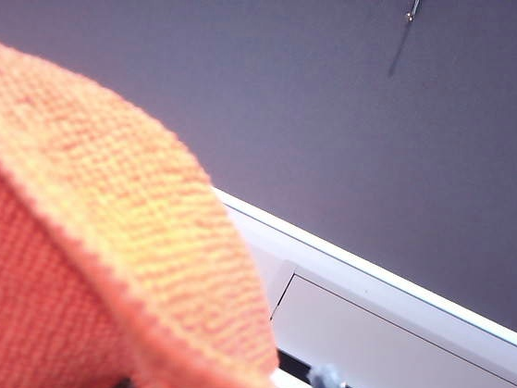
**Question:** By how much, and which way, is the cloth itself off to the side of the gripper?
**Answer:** Left: 0.7 in

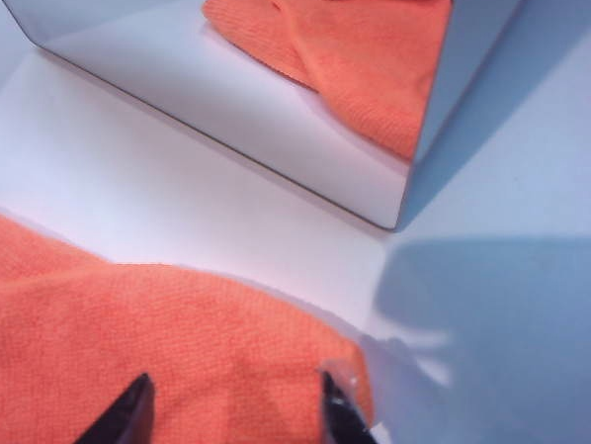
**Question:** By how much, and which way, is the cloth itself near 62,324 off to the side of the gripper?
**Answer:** Left: 2.6 in

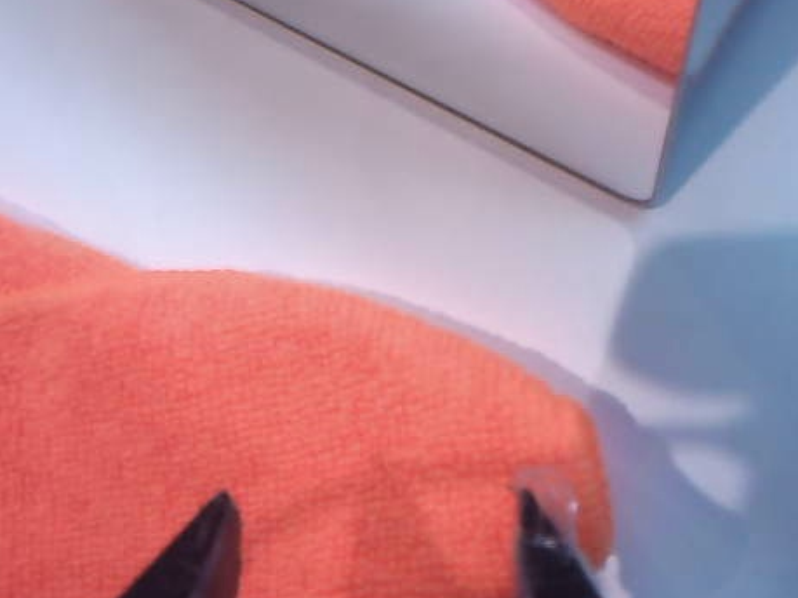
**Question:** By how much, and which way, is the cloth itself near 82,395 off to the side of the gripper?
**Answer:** Left: 2.5 in

